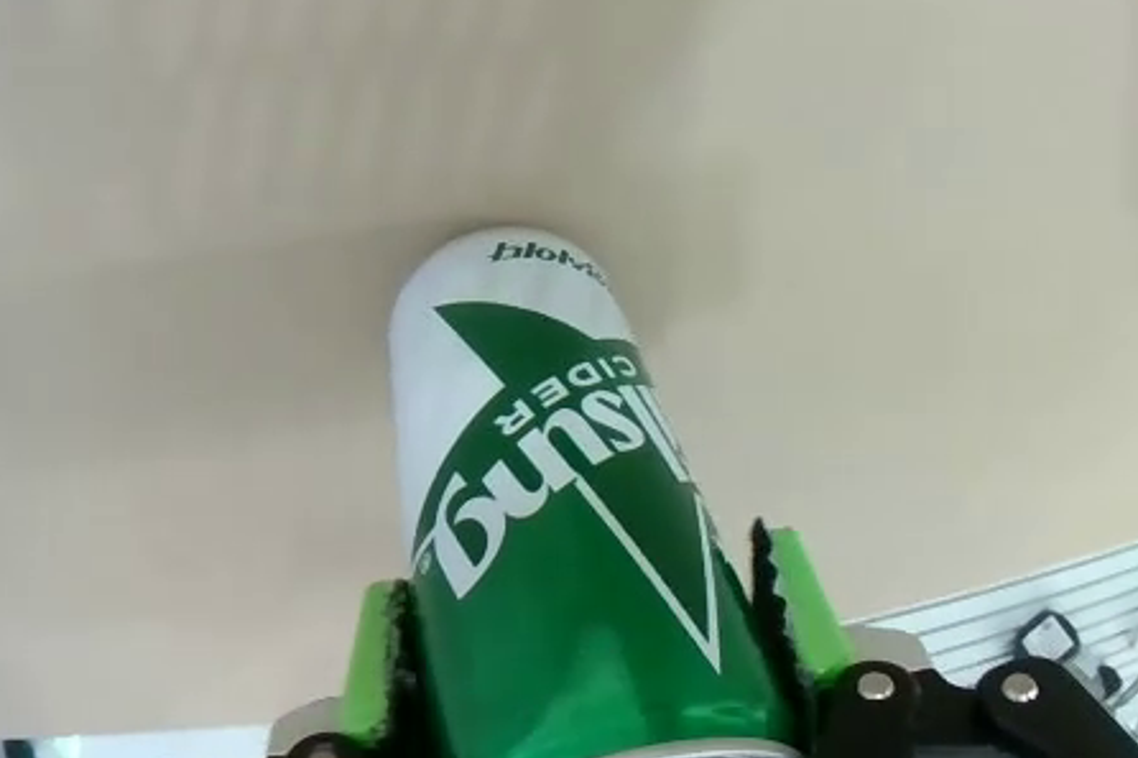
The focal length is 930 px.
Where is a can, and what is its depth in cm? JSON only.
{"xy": [611, 715], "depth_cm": 10.2}
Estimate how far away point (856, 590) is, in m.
0.32
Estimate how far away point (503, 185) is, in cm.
20.0
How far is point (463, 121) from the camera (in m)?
0.19
